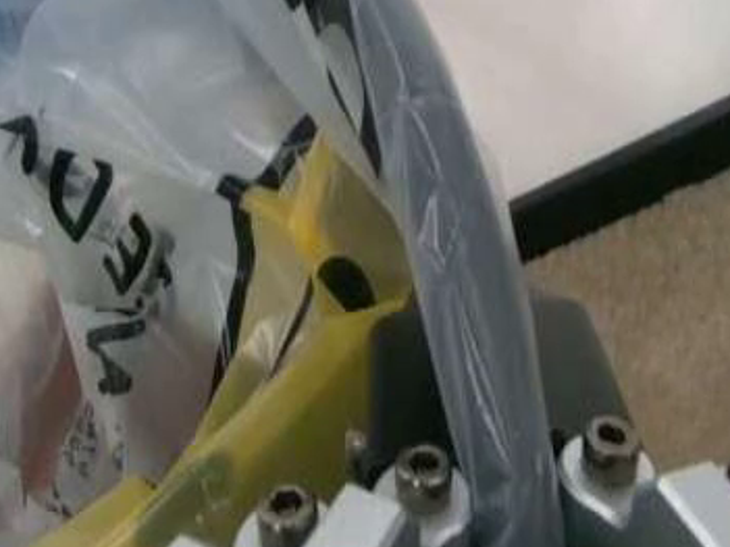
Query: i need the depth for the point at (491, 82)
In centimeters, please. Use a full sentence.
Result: Measured from the camera, the point at (491, 82) is 46.9 cm away.
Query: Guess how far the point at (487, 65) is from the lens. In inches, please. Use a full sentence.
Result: Seen from the camera, the point at (487, 65) lies at a depth of 18.2 in.
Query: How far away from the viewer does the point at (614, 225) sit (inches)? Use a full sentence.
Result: Measured from the camera, the point at (614, 225) is 20.8 in away.
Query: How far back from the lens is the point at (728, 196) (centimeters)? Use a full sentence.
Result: The range from the camera to the point at (728, 196) is 49.6 cm.
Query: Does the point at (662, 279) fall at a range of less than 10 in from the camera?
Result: No
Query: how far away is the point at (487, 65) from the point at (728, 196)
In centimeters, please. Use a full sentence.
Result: A string stretched from the point at (728, 196) to the point at (487, 65) would measure 20.3 cm.
